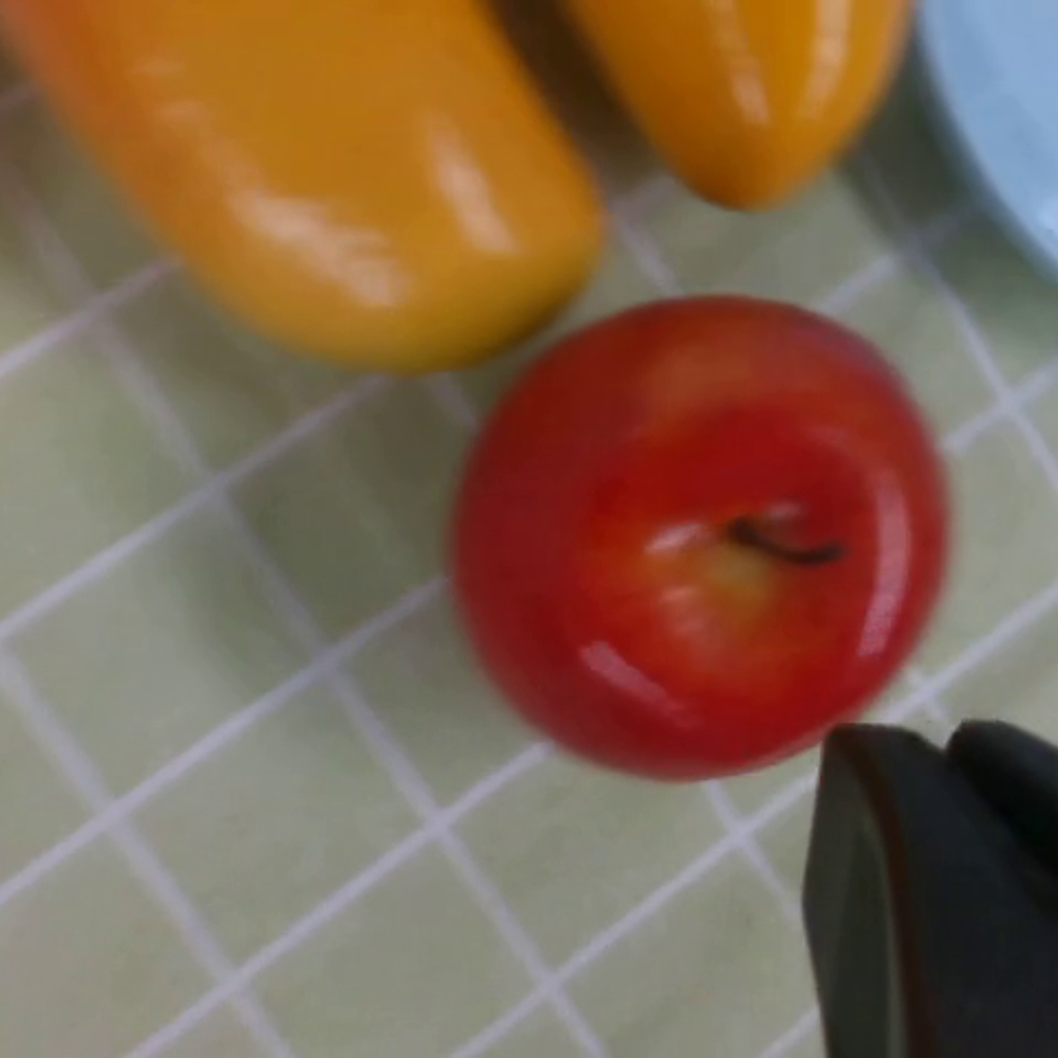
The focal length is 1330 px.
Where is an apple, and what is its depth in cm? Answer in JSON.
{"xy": [699, 538], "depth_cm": 20.0}
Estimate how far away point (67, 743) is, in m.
0.246
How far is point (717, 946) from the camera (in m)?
0.266
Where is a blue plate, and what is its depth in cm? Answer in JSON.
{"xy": [1032, 76], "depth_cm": 27.1}
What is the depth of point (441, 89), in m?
0.205
